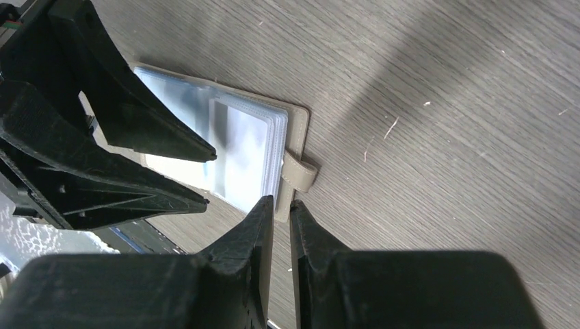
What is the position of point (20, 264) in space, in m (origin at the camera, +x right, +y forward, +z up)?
(-0.554, 0.611, -0.200)

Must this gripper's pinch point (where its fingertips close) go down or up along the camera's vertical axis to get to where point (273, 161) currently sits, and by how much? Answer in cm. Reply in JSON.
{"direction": "up", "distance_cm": 2.3}

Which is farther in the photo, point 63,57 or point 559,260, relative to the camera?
point 559,260

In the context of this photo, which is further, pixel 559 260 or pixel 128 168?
pixel 559 260

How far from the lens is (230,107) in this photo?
0.687 ft

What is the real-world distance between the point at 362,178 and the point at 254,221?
0.121 m

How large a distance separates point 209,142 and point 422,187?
0.522ft

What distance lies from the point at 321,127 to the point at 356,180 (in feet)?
0.151

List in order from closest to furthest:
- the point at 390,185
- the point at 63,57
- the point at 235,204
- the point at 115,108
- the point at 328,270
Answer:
the point at 328,270
the point at 63,57
the point at 115,108
the point at 390,185
the point at 235,204

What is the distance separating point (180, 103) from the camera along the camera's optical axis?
0.747ft

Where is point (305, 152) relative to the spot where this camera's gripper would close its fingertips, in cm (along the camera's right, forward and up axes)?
(1.7, 7.0, 3.0)

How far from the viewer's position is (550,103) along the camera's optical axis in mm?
148

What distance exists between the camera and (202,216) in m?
0.303

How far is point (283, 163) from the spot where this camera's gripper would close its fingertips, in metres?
0.072

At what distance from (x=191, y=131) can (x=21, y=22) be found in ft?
0.320

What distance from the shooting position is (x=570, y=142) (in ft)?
0.498

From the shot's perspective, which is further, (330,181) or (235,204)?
(235,204)

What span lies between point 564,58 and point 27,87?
0.232 meters

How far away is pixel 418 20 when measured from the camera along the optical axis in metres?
0.153

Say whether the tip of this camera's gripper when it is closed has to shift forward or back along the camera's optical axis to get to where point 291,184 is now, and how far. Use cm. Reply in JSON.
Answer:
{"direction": "forward", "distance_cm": 7.3}

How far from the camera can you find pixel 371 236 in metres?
0.230

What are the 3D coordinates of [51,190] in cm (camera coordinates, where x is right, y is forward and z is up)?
(-11.8, 14.7, -1.1)

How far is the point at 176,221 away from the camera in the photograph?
12.78 inches

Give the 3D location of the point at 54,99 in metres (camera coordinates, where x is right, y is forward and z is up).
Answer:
(-0.117, 0.147, 0.035)

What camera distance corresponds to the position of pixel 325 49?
7.03 inches

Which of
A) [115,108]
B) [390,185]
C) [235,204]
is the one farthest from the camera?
[235,204]

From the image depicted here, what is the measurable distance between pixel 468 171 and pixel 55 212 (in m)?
0.235
